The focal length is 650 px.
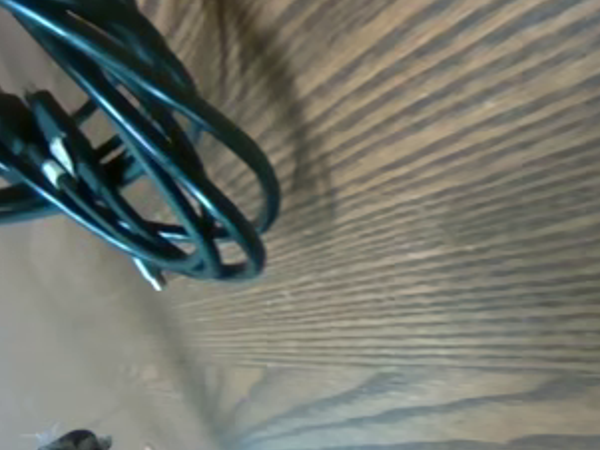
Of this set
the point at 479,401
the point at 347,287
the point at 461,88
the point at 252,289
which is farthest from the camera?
the point at 252,289

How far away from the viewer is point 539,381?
125mm

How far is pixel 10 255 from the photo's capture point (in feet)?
3.070

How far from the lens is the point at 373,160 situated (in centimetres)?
13.5

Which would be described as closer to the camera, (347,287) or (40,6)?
(40,6)

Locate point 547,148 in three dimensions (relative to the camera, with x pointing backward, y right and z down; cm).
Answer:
(-9.5, 3.8, -1.2)

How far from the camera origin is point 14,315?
0.915m

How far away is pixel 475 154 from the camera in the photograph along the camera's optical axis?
0.356ft

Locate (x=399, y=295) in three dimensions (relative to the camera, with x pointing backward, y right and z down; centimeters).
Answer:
(-15.4, 2.4, 1.7)

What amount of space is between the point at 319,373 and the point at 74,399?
766 millimetres

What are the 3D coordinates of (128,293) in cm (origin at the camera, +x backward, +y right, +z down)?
(-43.3, -10.7, 4.4)

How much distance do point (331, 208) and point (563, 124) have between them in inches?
2.99

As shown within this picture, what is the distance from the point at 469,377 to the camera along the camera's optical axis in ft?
0.480

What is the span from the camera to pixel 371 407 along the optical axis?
20.3 centimetres

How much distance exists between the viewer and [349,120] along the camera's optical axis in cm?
13.5

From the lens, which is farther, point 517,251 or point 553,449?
point 553,449

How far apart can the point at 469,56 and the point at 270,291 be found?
5.46 inches

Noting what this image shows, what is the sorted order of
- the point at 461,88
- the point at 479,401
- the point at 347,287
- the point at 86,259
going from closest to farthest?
1. the point at 461,88
2. the point at 479,401
3. the point at 347,287
4. the point at 86,259

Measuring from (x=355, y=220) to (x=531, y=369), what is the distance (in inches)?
2.07

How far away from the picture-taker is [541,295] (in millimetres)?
112

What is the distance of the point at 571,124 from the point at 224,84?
0.345 ft

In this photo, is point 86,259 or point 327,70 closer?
point 327,70

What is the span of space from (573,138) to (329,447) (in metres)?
0.199
